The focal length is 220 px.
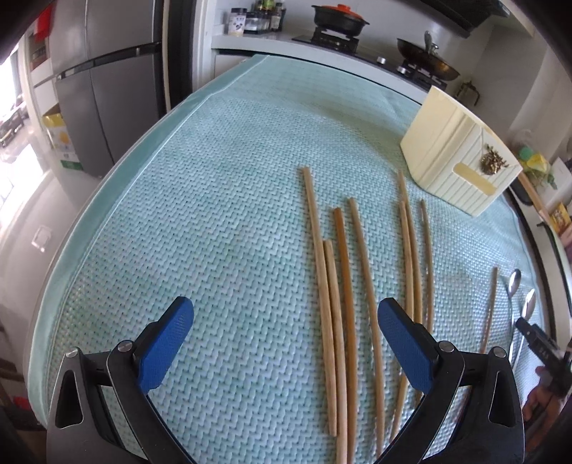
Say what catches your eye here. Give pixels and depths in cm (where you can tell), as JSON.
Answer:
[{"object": "orange lid", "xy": [342, 9]}, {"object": "pale teal woven cloth", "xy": [222, 199], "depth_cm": 18.4}, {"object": "wooden chopsticks", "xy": [348, 303], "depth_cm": 15.1}, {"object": "cream ribbed utensil holder", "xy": [454, 157], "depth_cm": 19.9}]

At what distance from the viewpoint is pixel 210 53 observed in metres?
0.51

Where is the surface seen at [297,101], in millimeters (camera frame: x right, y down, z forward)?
(22, -225, 321)

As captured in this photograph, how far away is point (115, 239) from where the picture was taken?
5.59 inches

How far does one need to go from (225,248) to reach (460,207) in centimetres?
33.0

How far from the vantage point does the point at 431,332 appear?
0.478 ft

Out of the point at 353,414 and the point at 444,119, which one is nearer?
the point at 353,414

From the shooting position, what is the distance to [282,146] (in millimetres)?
241

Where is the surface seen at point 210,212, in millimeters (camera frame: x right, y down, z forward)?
(-61, -19, 175)

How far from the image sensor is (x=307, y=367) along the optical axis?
0.405 feet

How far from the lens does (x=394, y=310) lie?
92 millimetres

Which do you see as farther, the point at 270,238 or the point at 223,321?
the point at 270,238

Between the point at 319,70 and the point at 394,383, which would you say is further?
the point at 319,70

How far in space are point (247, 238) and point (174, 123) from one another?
7.93 inches

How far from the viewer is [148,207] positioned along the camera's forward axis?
166 mm

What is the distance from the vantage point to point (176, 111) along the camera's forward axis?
0.835 feet

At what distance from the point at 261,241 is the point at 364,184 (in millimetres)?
137

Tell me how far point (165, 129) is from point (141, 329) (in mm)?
236
